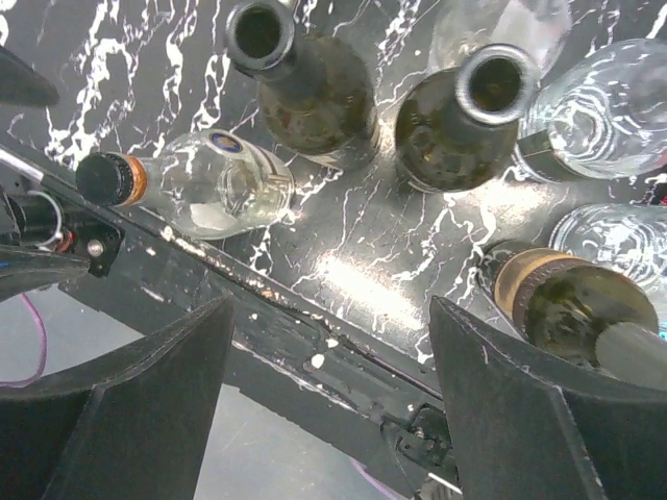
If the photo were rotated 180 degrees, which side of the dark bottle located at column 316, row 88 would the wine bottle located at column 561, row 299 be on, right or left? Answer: left
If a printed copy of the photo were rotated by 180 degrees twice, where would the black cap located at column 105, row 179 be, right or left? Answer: left
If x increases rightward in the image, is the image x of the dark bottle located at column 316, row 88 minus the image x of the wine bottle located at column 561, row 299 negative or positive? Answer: negative
